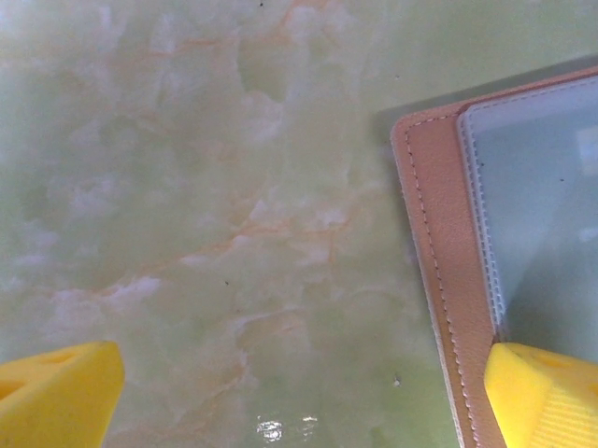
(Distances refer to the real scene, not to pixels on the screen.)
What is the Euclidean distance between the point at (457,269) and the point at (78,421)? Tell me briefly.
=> 9.4 cm
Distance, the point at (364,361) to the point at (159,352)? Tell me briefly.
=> Somewhere around 6.0 cm.
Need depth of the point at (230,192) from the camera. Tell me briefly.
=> 10.5 cm.
